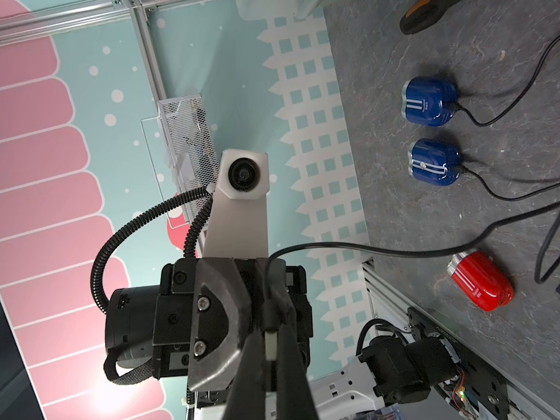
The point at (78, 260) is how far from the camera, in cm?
67.0
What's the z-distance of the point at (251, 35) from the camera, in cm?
66.7
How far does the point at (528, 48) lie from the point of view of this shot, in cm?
25.2
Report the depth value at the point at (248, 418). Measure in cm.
6.3
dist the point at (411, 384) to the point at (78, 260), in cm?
75.9
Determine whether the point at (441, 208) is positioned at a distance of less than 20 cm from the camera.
No
